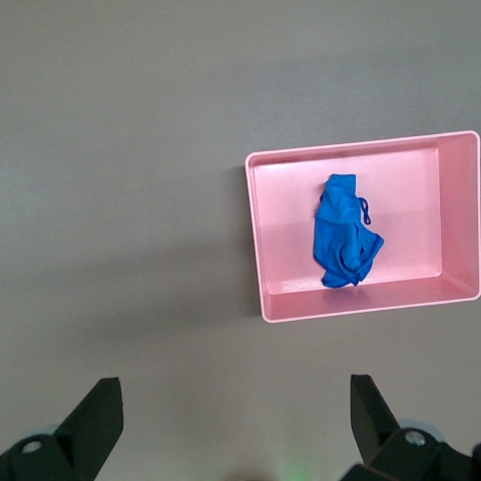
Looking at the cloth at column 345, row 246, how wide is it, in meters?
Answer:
0.090 meters
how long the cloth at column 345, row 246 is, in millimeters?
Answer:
173 millimeters
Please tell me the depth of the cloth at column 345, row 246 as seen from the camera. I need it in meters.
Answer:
0.595 meters
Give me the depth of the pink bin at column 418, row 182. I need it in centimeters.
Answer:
63.0 centimeters
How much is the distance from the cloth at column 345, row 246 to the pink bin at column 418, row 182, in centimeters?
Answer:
16.7 centimeters
